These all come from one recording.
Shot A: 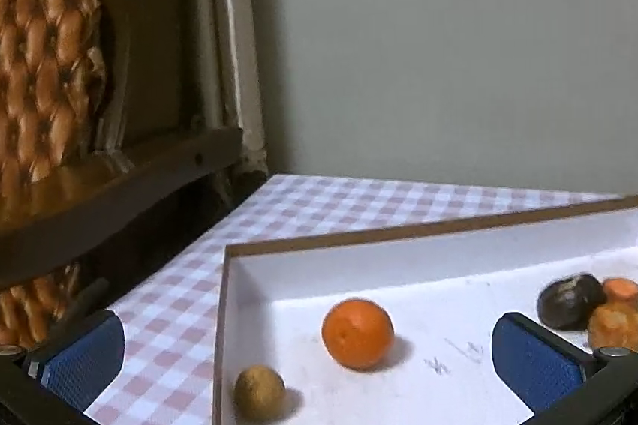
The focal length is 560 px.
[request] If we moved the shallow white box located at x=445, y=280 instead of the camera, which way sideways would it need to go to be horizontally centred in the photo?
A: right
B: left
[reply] B: left
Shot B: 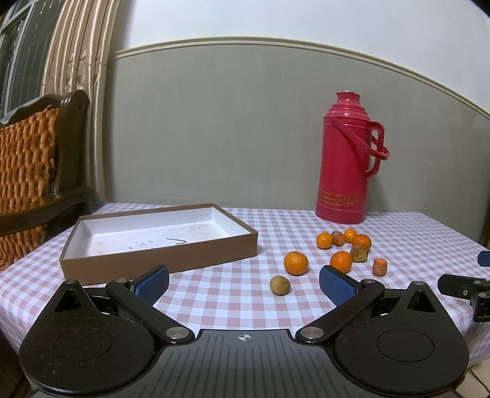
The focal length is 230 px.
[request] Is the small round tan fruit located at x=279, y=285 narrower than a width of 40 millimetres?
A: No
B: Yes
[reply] B: Yes
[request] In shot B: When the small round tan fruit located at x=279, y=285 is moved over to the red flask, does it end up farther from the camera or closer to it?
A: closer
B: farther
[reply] B: farther
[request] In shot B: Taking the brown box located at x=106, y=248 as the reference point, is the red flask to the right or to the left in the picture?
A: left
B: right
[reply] B: right
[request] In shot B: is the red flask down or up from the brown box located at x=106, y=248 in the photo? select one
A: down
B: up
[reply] B: up
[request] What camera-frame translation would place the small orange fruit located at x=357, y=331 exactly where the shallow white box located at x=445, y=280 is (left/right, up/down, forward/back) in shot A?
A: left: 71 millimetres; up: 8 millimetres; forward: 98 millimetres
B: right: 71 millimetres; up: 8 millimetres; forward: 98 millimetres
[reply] B: right: 71 millimetres; up: 8 millimetres; forward: 98 millimetres
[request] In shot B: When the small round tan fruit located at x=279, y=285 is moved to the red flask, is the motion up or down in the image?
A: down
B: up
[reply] B: up
